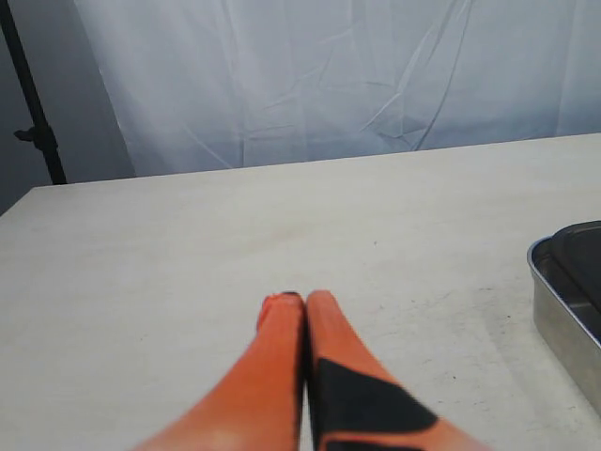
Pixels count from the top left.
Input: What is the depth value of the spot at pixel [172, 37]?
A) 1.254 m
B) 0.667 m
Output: B) 0.667 m
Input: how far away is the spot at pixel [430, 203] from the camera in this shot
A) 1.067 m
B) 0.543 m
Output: B) 0.543 m
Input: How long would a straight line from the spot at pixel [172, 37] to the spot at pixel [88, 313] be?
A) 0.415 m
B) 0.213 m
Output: A) 0.415 m
